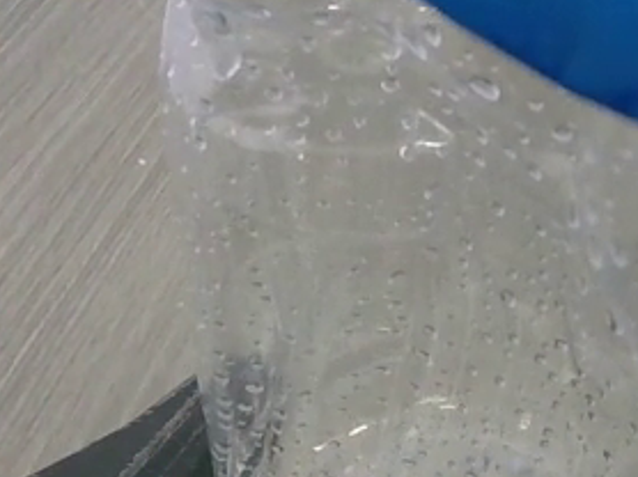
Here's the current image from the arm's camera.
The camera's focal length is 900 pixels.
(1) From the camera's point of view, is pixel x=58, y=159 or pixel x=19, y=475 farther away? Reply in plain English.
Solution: Of pixel x=19, y=475 and pixel x=58, y=159, the one farther from the camera is pixel x=58, y=159.
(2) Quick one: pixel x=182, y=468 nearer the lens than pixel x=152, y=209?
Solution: yes
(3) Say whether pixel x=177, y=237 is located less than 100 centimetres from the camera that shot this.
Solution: yes
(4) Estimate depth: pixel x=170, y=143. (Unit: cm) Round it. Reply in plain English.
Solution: The distance from the camera to pixel x=170, y=143 is 50 centimetres.
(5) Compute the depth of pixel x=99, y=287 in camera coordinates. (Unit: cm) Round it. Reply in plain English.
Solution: From the viewpoint of this photo, pixel x=99, y=287 is 44 centimetres away.
